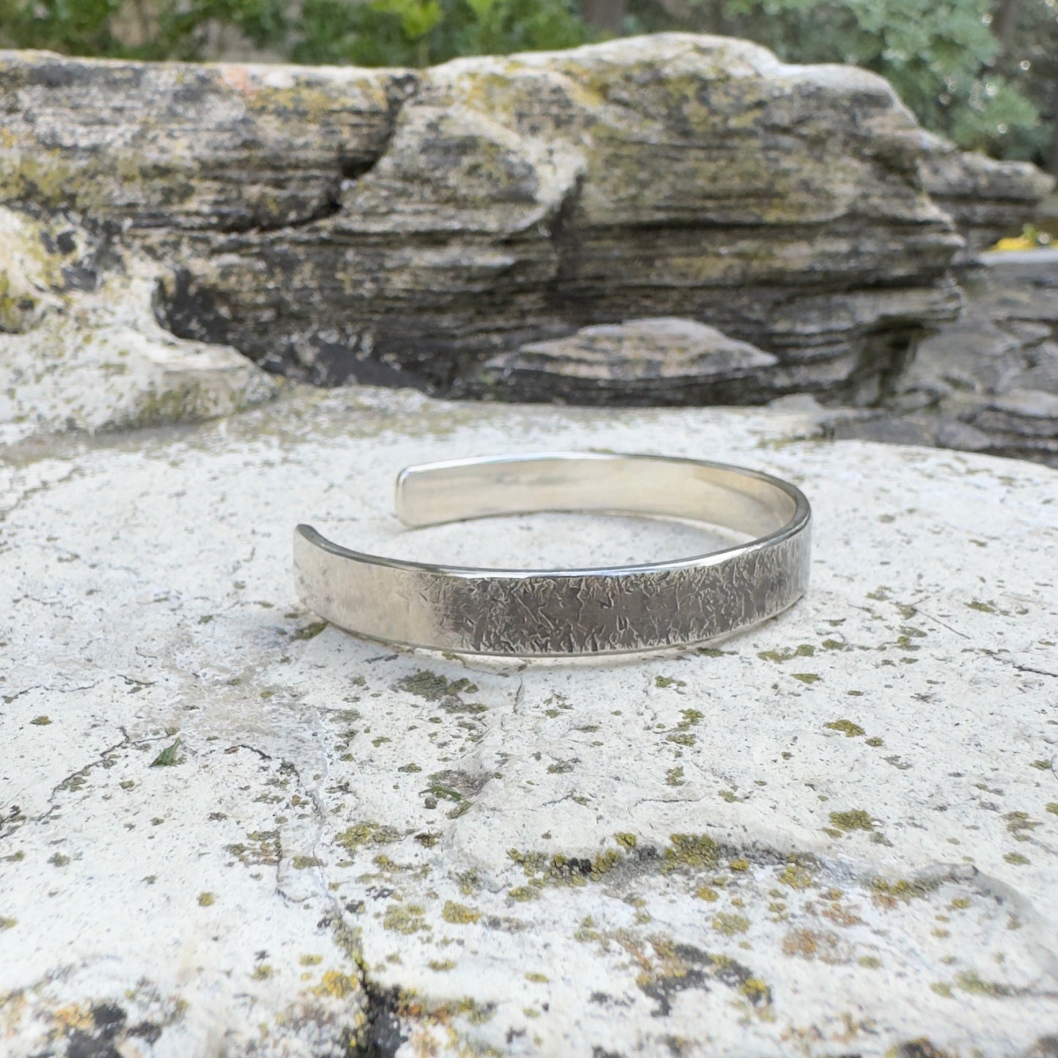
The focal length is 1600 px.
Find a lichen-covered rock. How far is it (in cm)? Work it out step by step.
Location: (634, 364)
Edge pixels: (482, 368), (775, 362)
Size in the image = √((775 − 482)² + (368 − 362)²) = 293 px
Physical size ≈ 6.7 cm
Depth = focal length × physical size / size in the image = 1600 × 6.7 / 293 = 36.6 cm
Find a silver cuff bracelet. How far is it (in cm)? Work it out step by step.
Location: (570, 591)
Edge pixels: (299, 579), (806, 541)
Size in the image = √((806 − 299)² + (579 − 541)²) = 508 px
Physical size ≈ 6.3 cm
Depth = focal length × physical size / size in the image = 1600 × 6.3 / 508 = 19.8 cm
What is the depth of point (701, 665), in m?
0.198
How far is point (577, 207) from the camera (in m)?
0.348
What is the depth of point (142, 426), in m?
0.309
